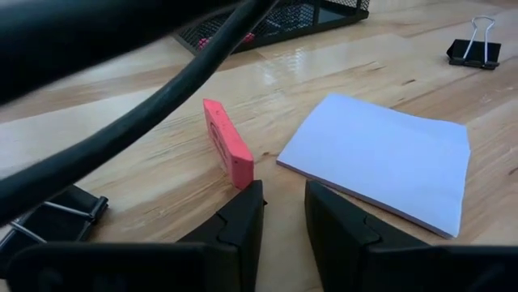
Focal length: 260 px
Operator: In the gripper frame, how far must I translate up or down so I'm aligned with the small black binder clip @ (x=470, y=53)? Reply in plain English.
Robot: 56 millimetres up in the wrist view.
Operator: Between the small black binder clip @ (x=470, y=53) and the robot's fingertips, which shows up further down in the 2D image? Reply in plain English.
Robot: The robot's fingertips are further down in the 2D image.
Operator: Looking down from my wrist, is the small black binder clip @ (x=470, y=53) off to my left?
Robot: no
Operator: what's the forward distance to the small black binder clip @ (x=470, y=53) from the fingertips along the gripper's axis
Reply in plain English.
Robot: Roughly 95 millimetres ahead of the tips.
